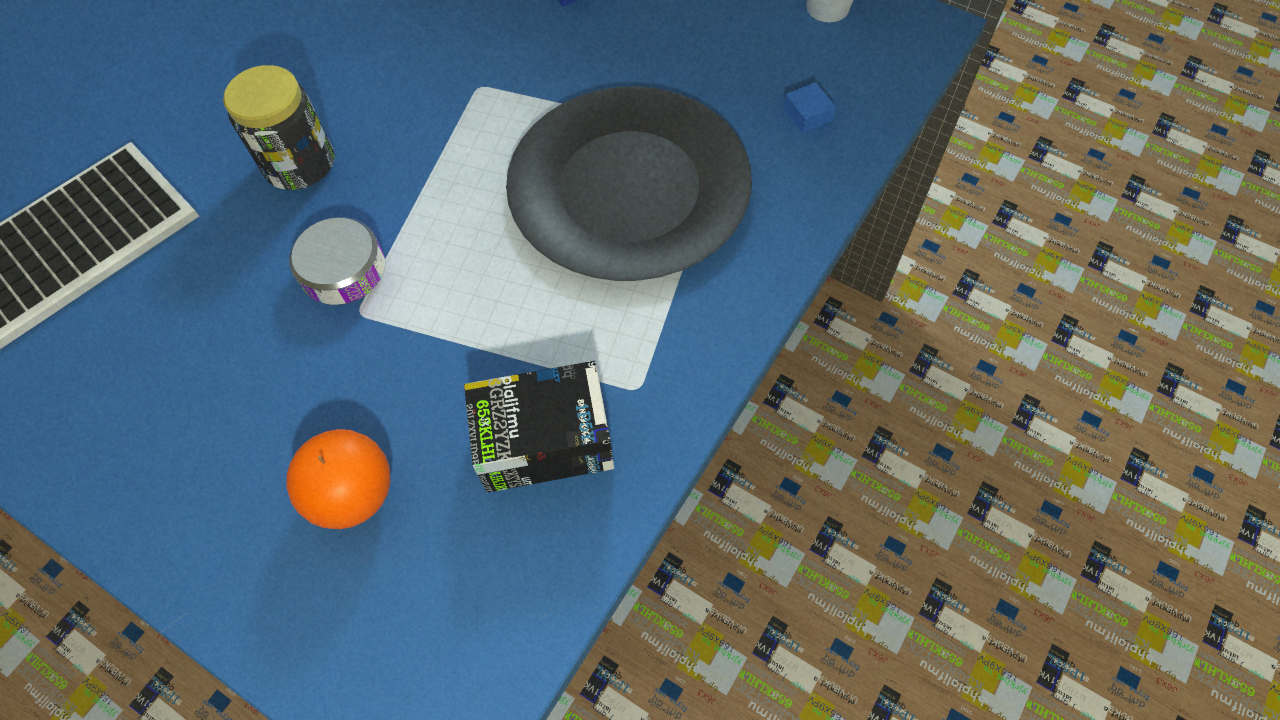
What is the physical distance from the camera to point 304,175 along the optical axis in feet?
3.003

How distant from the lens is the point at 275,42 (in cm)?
103.8

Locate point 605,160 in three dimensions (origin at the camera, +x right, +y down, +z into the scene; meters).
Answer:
(-0.036, -0.210, 0.938)

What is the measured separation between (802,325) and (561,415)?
891 mm

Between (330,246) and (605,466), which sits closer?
(605,466)

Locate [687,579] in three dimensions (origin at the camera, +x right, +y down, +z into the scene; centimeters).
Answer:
(7.2, 33.2, 134.8)

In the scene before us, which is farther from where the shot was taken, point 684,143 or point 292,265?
point 684,143

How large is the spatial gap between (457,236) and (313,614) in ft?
1.261

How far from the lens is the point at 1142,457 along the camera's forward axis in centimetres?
142.0

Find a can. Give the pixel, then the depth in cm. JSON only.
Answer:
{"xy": [337, 260], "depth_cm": 84.9}

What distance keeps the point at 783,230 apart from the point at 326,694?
588 mm

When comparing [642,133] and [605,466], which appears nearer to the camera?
[605,466]

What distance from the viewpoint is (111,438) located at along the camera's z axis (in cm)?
80.7

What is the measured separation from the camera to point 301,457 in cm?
71.7

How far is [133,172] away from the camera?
931 millimetres

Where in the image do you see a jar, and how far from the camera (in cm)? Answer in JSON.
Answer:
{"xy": [279, 127], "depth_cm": 85.6}

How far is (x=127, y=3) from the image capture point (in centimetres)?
107.5

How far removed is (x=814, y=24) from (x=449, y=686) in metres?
0.805

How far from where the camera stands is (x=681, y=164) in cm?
93.3
